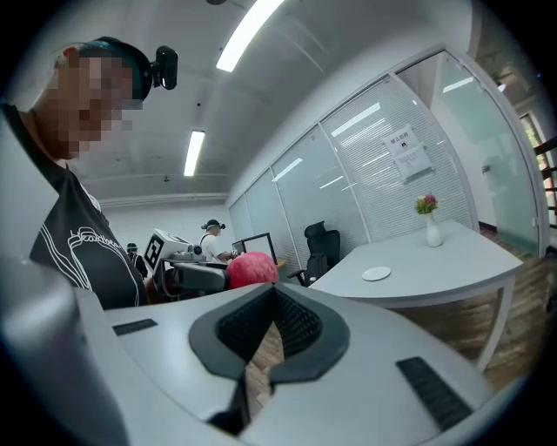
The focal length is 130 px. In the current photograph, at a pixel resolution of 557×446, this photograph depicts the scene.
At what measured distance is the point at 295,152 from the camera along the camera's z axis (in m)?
1.93

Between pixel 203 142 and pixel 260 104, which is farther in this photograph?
pixel 203 142

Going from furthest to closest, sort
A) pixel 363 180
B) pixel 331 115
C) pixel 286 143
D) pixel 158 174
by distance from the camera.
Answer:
pixel 158 174 > pixel 286 143 > pixel 331 115 > pixel 363 180

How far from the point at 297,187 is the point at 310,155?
51.7 cm

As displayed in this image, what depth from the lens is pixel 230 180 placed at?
12.301ft

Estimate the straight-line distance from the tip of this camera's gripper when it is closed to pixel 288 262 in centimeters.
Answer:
230.6

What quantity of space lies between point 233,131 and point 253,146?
0.68m

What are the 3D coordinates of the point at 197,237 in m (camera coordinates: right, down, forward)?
(-2.273, 0.482, 3.362)

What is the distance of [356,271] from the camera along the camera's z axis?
2.440ft

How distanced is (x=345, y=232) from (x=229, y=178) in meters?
3.55

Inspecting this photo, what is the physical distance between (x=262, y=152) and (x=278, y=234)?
1.68 metres

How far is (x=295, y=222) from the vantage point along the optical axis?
2.08 meters

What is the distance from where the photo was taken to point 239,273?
0.15 meters

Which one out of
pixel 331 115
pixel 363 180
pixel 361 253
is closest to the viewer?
pixel 361 253

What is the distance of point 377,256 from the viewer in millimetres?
826

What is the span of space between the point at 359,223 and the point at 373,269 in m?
0.84

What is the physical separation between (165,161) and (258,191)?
265.8cm

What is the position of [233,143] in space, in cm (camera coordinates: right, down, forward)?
(-114.4, -200.6, 304.5)

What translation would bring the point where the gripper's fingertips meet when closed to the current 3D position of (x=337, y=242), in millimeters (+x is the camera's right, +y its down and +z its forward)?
(684, 200, 1300)

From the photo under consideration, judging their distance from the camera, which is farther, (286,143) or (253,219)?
(253,219)

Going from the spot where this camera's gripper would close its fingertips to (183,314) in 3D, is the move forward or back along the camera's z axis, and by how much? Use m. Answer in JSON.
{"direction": "back", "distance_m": 0.051}

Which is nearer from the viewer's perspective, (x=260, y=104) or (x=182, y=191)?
(x=260, y=104)

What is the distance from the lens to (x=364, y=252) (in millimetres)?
1064

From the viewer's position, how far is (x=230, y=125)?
2492 millimetres

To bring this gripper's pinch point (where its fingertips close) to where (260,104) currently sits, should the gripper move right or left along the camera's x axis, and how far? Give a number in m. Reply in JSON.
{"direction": "left", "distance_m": 0.343}

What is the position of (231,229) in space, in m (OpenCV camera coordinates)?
(-1.430, 0.288, 3.978)

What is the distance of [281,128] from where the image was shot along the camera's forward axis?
2.06m
